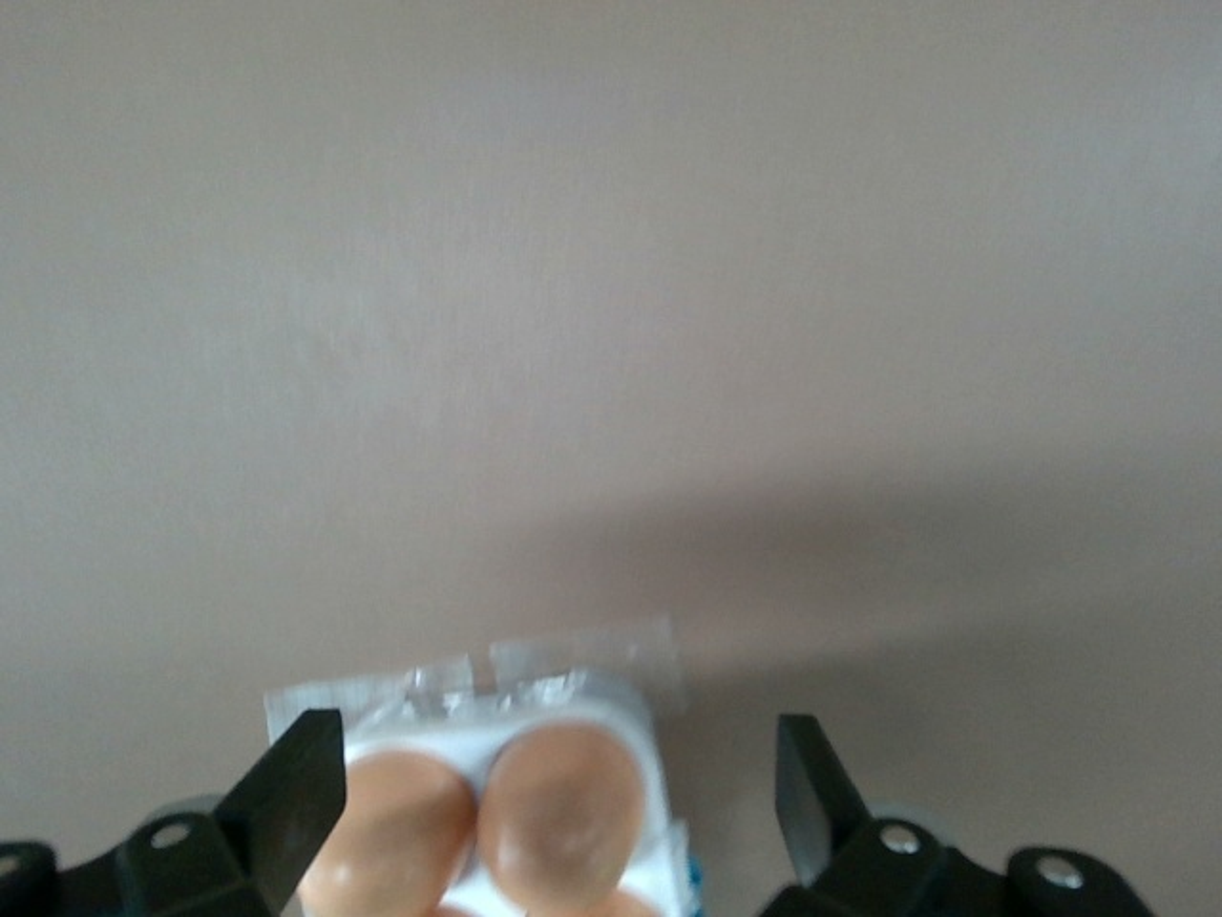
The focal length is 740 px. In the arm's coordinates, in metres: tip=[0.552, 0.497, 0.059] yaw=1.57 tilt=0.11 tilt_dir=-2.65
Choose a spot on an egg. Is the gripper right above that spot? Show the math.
Egg: pixel (562, 807)
Spot straight below the gripper: (590, 649)
Error right in the image ≈ -0.003 m
Error up in the image ≈ -0.025 m
Image right, in the arm's axes = (cos(yaw), sin(yaw)) = (cos(1.57), sin(1.57)) = (0.001, 1.000)
Image up, in the arm's axes = (-sin(yaw), cos(yaw)) = (-1.000, 0.001)
Move = error right · image right + error up · image up = -0.003 · (0.001, 1.000) + (-0.025) · (-1.000, 0.001) = (0.025, -0.003) m
Goal = tip + move = (0.552, 0.497) + (0.025, -0.003) = (0.577, 0.494) m
Distance to move = √(0.025² + (-0.003)²) = 0.025 m
Lined up (within 0.02 m)? 0.025 ≥ 0.02, so no
